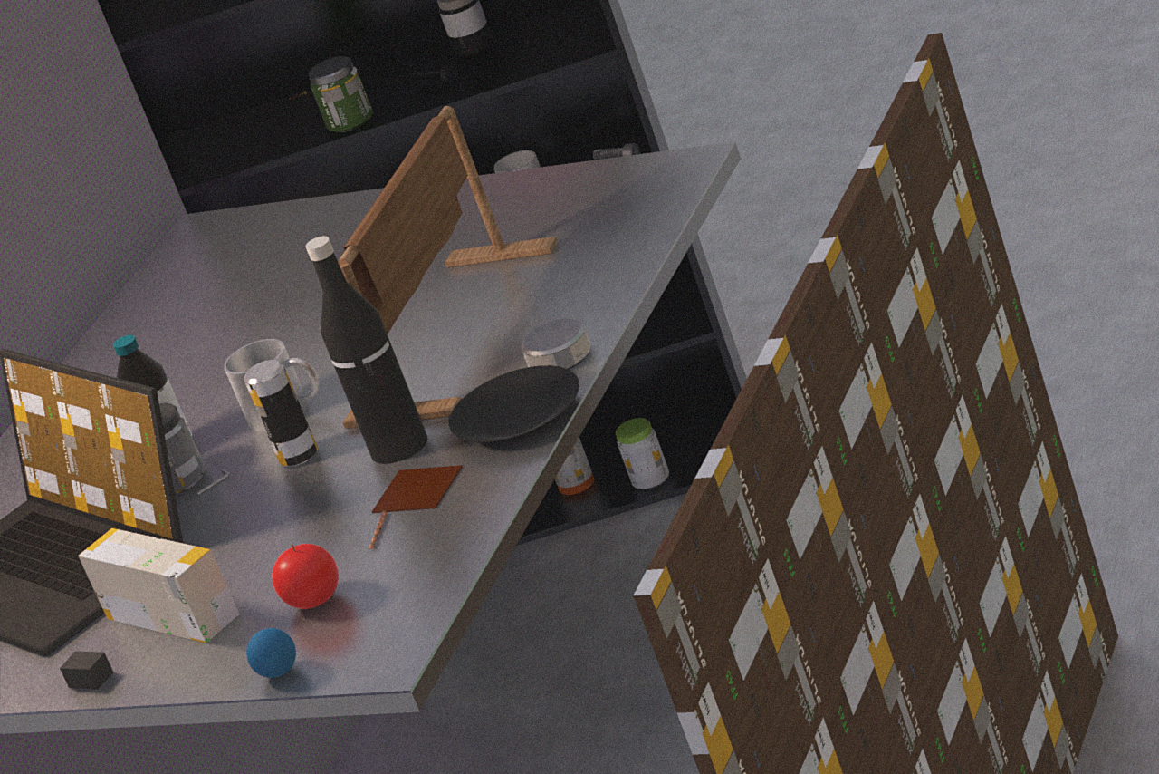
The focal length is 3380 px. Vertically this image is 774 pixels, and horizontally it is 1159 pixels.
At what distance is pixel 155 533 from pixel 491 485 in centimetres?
44.4

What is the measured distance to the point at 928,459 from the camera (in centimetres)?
433.1

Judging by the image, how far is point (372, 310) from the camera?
415.6cm

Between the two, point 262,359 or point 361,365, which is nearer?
point 361,365

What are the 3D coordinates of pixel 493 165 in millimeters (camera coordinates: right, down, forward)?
(-146, -374, 5706)

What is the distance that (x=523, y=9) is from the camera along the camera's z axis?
5.578m

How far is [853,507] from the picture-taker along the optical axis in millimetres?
4082

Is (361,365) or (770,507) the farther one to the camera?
(361,365)

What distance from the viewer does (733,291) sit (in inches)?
248.70

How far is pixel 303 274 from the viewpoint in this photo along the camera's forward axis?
4790mm

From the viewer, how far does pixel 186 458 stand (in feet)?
14.171

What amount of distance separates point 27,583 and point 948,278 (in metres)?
1.262

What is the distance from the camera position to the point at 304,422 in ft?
14.050

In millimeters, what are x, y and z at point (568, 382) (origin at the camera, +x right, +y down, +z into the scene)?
(-14, -5, 4222)

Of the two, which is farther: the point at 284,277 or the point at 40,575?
the point at 284,277

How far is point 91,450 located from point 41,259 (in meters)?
0.585

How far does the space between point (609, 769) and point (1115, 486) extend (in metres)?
0.933
